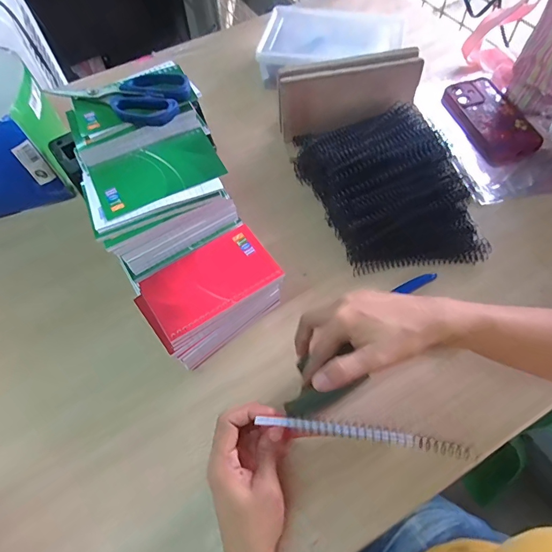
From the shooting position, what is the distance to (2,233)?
0.576 meters

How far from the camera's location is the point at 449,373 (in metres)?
0.423

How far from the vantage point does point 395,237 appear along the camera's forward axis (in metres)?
0.492

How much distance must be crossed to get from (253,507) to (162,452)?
135 mm

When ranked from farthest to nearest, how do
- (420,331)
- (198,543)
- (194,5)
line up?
(194,5), (198,543), (420,331)

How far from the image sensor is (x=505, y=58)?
2.156 ft

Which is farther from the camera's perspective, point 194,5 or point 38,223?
point 194,5

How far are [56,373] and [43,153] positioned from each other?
287 millimetres

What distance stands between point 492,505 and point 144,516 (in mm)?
1171

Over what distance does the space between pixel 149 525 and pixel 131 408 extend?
0.362ft

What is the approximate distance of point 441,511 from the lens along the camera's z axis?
512 mm

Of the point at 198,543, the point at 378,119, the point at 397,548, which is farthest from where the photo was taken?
the point at 378,119

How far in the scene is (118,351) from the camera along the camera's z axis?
17.94 inches

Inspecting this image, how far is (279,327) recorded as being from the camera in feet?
1.539

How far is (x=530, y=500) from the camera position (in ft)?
3.679

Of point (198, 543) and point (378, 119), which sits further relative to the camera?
point (378, 119)

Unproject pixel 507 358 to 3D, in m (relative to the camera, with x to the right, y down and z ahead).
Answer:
(0.205, 0.073, 0.351)

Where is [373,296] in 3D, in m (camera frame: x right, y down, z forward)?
(0.089, 0.018, 0.362)

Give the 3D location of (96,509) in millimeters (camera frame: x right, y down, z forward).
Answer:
(-164, 214, 363)

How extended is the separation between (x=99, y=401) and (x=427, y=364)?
1.162ft

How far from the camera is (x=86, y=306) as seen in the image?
511mm

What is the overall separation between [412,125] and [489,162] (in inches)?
6.27
